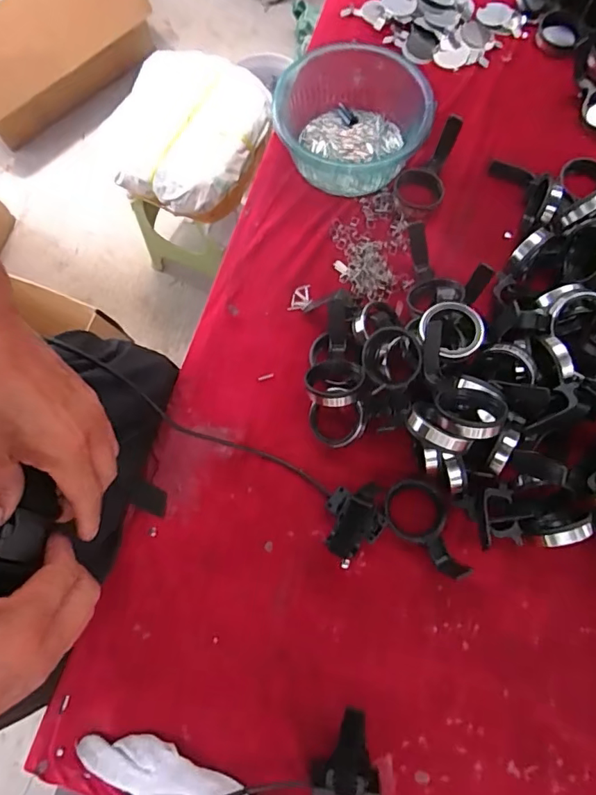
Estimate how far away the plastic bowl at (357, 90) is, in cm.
72.3
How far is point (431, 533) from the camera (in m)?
0.545
